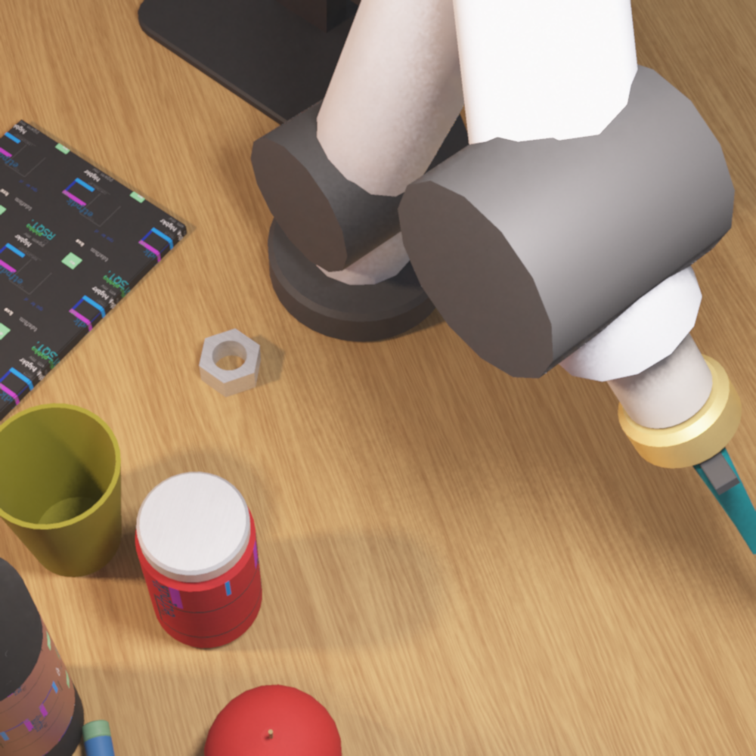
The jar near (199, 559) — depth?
The jar near (199, 559) sits about 82.5 cm away.
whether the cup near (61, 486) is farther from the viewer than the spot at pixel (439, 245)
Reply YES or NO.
YES
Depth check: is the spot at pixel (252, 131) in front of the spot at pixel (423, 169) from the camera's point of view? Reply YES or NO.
NO
